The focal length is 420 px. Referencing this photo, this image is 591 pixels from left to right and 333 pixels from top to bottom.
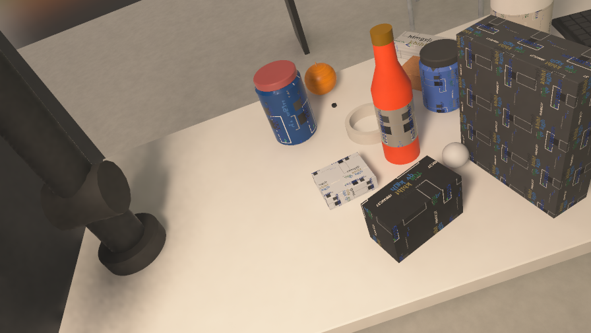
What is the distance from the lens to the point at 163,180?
34.03 inches

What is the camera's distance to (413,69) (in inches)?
32.33

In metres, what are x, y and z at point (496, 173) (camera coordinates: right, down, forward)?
(0.294, 0.010, 0.616)

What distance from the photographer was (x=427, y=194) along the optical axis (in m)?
0.543

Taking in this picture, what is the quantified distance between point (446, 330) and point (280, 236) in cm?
85.4

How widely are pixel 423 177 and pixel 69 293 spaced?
2.005 feet

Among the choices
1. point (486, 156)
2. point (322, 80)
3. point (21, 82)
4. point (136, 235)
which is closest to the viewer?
point (21, 82)

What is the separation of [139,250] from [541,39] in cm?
64.1

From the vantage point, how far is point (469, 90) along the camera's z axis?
1.877ft

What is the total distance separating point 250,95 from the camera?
8.443ft

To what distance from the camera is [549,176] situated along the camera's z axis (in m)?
0.517

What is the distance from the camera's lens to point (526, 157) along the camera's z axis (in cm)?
53.8

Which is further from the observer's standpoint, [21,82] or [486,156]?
[486,156]

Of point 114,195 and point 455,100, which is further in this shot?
point 455,100

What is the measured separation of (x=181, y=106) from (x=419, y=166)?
2377mm

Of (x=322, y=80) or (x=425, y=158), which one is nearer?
(x=425, y=158)

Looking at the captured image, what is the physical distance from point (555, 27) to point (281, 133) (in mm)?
581

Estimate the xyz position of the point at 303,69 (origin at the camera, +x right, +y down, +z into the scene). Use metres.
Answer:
(0.051, -0.604, 2.608)

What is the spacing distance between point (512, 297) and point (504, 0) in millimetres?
975

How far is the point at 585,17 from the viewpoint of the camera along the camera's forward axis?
31.76 inches

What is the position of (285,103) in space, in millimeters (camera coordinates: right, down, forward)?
(-17, -112, 747)

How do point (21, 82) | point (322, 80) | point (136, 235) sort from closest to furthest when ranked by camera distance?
point (21, 82) → point (136, 235) → point (322, 80)

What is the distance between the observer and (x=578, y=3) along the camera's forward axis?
87.3 centimetres
